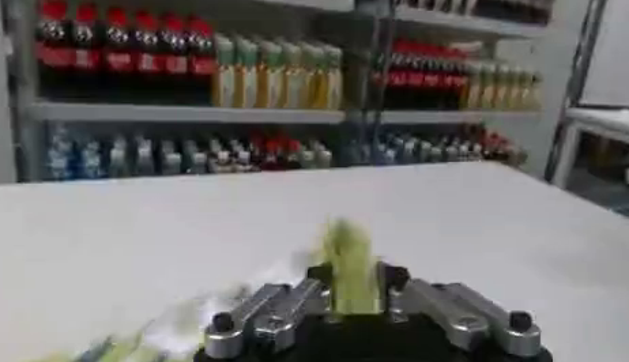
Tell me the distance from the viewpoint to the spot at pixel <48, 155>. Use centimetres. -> 126.3
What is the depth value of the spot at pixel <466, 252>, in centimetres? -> 49.3
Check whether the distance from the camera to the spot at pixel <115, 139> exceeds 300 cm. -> no
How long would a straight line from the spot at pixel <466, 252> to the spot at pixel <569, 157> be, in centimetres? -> 157.6
